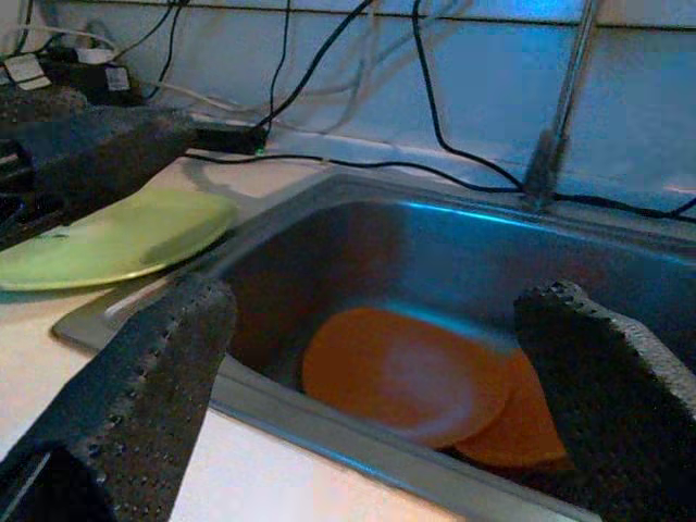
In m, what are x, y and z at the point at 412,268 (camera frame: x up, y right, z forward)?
(-0.014, 0.081, 0.548)

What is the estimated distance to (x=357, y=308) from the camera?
22.14 inches

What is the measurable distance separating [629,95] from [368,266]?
1.127ft

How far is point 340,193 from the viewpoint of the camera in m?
0.53

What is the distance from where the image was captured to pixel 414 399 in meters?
0.43

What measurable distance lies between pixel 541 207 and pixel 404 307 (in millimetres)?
203

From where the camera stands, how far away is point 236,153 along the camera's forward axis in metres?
0.65

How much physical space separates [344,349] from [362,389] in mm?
64

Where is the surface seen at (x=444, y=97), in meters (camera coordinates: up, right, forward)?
(0.200, 0.121, 0.545)

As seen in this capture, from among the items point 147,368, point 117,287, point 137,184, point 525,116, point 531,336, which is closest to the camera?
point 147,368

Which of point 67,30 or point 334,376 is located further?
point 67,30

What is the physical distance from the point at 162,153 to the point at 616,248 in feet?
1.46

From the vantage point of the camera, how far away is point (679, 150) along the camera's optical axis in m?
0.47

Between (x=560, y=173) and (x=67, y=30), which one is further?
(x=67, y=30)

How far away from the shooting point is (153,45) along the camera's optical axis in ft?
2.32

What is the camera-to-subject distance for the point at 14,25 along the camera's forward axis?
753 mm

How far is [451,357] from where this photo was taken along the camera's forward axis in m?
0.48

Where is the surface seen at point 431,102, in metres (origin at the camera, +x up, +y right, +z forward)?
(0.182, 0.098, 0.515)

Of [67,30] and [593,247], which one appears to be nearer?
[593,247]

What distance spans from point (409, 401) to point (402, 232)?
20.2 centimetres

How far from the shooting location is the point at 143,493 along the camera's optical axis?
6.2 cm

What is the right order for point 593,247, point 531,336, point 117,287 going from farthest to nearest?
1. point 593,247
2. point 117,287
3. point 531,336

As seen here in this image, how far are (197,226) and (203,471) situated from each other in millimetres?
256
